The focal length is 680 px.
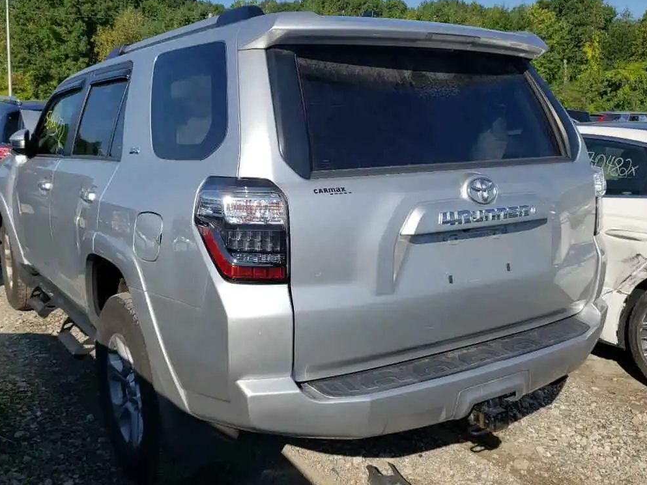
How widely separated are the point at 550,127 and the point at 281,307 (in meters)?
1.72

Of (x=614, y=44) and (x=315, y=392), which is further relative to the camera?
(x=614, y=44)

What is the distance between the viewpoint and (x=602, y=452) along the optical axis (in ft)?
12.3

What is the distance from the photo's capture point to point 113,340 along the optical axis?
3215mm

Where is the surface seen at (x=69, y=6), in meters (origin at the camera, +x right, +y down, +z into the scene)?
(-21.16, -19.69, 56.22)

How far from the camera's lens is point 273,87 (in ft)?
8.21

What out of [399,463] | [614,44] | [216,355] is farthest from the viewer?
[614,44]

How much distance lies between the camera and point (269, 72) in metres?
2.53

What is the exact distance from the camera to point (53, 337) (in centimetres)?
529

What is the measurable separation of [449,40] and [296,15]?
72 centimetres

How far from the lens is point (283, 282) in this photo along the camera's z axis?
7.78 feet

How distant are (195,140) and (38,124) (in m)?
2.74

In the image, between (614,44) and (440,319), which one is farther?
(614,44)

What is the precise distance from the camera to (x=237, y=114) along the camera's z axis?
251cm

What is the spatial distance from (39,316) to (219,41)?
360 cm

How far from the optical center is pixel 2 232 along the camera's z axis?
229 inches

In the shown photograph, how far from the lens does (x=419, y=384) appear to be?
8.28 feet

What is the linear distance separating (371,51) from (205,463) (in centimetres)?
184

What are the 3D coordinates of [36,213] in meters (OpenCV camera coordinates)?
(-1.96, -0.20, 4.57)

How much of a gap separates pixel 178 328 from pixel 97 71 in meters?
2.08

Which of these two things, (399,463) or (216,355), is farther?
(399,463)

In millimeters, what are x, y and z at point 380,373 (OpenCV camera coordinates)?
(215, 494, 2566)

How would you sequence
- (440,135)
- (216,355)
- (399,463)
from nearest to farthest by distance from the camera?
(216,355) → (440,135) → (399,463)
